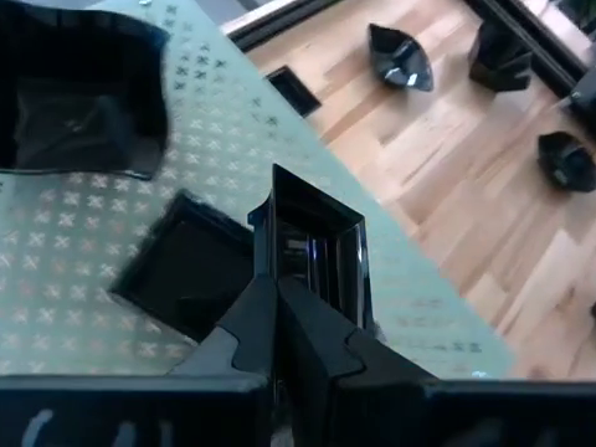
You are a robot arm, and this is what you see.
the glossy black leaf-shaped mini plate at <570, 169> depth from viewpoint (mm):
512
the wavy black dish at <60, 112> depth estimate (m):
0.200
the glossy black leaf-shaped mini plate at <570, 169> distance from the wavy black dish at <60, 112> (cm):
60.1
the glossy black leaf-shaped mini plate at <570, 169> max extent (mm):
85
